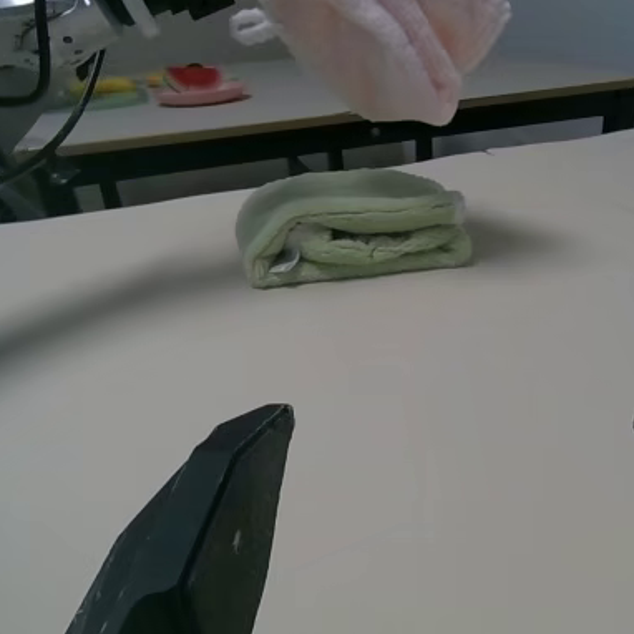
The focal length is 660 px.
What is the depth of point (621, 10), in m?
1.623
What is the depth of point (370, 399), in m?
0.339
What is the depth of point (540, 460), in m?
0.289
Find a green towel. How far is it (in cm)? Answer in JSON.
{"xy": [362, 223], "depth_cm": 48.3}
